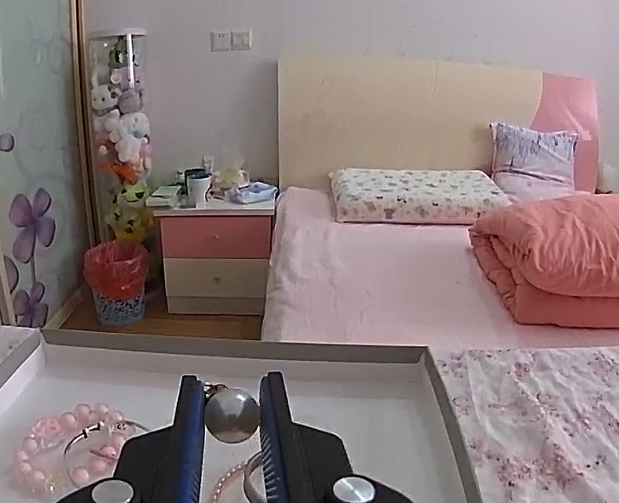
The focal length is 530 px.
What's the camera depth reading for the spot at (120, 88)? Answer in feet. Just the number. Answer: 6.4
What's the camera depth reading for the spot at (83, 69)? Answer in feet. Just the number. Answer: 6.8
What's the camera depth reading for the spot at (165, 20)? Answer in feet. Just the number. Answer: 6.8
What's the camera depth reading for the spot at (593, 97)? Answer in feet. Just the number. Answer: 7.0
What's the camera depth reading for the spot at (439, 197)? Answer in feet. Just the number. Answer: 6.0
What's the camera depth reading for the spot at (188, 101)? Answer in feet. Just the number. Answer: 7.2
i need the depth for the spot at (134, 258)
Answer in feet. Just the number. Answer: 6.7
